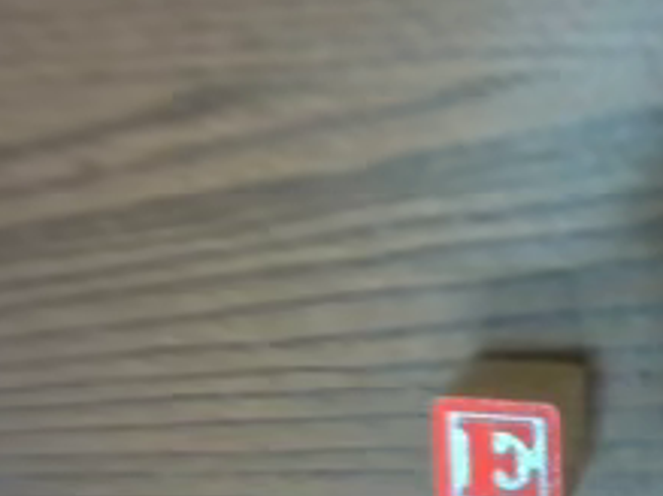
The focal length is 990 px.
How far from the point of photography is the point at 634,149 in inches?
8.53

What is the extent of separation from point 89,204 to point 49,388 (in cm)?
5.7

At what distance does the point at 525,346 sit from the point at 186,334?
0.309 ft

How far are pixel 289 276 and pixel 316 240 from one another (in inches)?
0.50

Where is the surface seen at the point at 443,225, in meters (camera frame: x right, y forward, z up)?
(0.028, 0.240, 0.005)

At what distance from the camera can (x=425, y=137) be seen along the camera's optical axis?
238mm

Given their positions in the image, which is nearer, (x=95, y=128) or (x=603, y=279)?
(x=603, y=279)

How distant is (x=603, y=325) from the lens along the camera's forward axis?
0.228 meters

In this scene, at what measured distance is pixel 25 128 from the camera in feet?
0.934

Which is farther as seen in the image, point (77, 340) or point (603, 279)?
point (77, 340)

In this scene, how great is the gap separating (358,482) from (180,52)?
118 mm

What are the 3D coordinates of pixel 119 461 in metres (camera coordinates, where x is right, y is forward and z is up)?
(-0.059, 0.297, -0.062)

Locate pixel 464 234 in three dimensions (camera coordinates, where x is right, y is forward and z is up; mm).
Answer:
(33, 238, 3)

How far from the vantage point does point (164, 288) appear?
27.8 cm

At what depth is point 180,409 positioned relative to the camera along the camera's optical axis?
11.18 inches

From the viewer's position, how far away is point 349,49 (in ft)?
0.792

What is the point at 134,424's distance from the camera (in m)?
0.292

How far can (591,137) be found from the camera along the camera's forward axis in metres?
0.221

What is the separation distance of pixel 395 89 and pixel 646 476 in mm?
112

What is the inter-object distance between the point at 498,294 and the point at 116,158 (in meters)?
0.106
